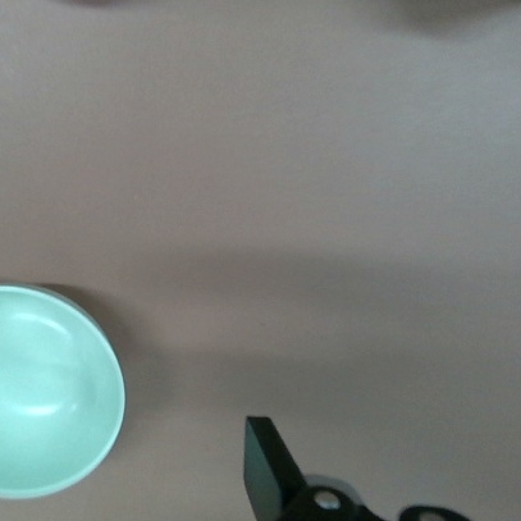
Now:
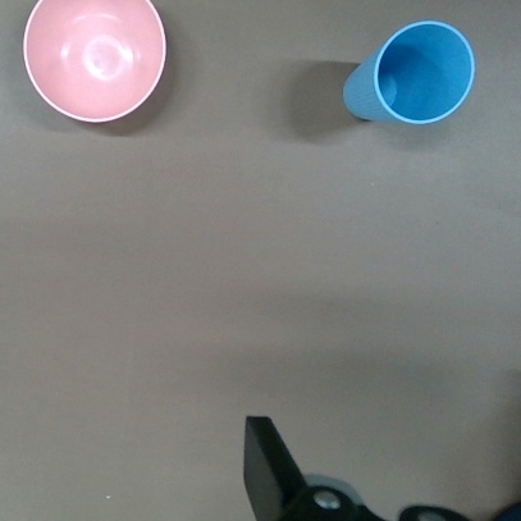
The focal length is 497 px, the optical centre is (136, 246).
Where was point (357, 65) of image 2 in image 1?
out of view
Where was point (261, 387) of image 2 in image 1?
[307, 442]
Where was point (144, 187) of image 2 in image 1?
[131, 102]
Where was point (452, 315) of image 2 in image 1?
out of view
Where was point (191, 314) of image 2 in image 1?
[201, 323]
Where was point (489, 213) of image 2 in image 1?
out of view
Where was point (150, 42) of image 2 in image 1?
out of view
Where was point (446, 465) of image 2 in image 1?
out of view
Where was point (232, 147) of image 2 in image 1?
[290, 38]
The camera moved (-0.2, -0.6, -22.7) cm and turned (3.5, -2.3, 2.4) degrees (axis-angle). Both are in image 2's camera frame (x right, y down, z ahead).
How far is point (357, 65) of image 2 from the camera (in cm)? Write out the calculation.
In image 1: out of view, so can't triangulate
Depth ≈ 51.0 cm
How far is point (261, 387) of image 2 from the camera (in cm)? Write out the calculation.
In image 1: (307, 442)
Lens distortion: small
Corrected for the turn = (307, 442) rotated by (-3.5, 2.3, -2.4) degrees = (344, 473)
Disparity in y = 473 − 387 = 86 px
Pixels from centre = 473 − 246 = 227 px
Depth = (focal length × move down − pixels from centre × move ahead) / disparity = (497 × (-0.6) − 227 × (-22.7)) / 86 = (-298.2 − (-5152.9)) / 86 = 4854.7 / 86 = 56.4 cm
